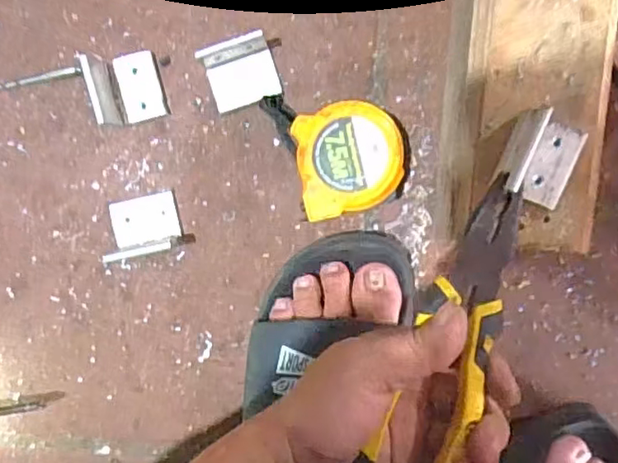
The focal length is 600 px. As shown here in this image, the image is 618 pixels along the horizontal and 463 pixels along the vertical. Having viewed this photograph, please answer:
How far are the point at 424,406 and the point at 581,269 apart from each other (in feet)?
0.555

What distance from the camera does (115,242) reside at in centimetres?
42.8

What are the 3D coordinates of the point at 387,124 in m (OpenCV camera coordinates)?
(0.050, -0.068, 0.384)

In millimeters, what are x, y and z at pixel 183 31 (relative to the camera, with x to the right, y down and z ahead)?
(-88, -140, 416)

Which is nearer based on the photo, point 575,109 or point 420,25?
point 575,109

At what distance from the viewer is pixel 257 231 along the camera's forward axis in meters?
0.430

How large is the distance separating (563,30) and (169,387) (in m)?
0.348

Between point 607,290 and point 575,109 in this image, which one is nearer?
point 575,109

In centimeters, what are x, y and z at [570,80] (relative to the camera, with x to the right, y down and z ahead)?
(14.5, -8.4, 33.8)

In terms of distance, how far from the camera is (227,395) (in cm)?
43.8

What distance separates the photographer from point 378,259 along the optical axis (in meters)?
0.409

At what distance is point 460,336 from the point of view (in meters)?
0.295

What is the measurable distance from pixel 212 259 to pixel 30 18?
0.698 feet

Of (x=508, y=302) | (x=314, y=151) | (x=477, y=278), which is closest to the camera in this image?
(x=477, y=278)

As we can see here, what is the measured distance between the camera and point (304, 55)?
416 mm

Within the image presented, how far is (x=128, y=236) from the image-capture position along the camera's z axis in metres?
0.423

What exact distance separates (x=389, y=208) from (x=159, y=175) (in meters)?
0.165

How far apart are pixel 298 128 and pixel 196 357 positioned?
0.603 feet

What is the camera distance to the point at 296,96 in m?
0.421

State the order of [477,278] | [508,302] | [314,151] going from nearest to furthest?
1. [477,278]
2. [314,151]
3. [508,302]

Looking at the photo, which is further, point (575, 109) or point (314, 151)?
point (314, 151)

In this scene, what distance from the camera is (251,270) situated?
0.432 meters

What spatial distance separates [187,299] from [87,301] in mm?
74
